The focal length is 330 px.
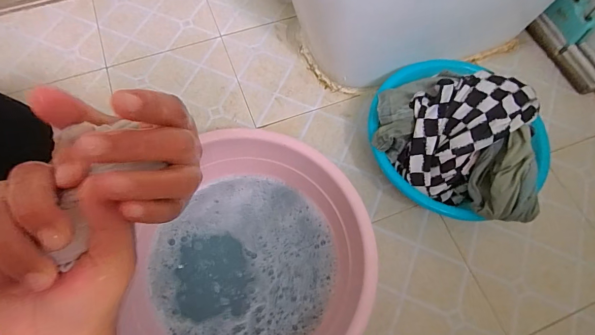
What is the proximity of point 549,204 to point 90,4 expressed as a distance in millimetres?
1255

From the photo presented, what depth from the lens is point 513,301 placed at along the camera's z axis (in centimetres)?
65.1

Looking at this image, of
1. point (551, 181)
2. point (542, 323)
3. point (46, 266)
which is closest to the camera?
point (46, 266)

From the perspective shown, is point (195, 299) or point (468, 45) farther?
point (468, 45)

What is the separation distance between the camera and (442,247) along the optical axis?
689 millimetres

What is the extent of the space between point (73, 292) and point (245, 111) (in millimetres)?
654

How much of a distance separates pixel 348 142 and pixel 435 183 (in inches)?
9.06

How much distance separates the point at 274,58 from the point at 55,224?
766 millimetres

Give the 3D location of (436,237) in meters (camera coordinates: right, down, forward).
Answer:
(0.292, 0.147, 0.699)

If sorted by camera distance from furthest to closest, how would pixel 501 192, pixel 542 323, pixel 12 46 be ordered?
1. pixel 12 46
2. pixel 542 323
3. pixel 501 192

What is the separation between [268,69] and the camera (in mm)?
852

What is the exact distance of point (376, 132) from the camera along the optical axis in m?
0.64

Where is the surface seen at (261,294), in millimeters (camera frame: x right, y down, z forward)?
(-63, 222, 581)

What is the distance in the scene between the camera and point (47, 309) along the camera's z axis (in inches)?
7.26

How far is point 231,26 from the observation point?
90.0 cm

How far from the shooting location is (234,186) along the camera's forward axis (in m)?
0.65

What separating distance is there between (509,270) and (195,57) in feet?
2.86

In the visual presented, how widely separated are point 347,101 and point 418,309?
1.597 feet

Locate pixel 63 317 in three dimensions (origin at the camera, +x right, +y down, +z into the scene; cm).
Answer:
(-13.1, 8.4, 18.7)

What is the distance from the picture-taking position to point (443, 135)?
0.59m

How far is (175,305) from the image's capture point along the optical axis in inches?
22.19

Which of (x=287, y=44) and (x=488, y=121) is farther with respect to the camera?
(x=287, y=44)
